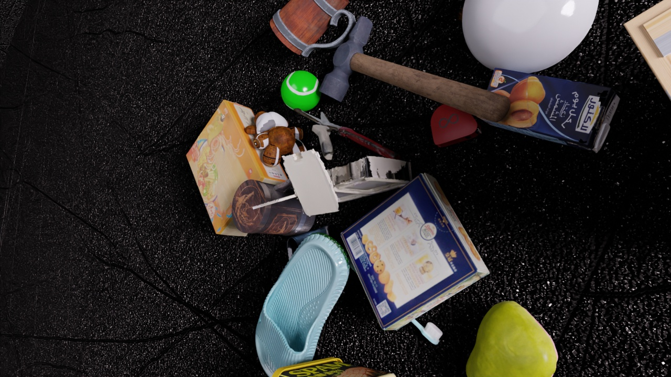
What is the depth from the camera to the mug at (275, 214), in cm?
74.2
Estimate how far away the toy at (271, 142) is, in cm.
80.0
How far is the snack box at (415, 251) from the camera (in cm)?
60.3
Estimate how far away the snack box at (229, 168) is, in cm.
85.2
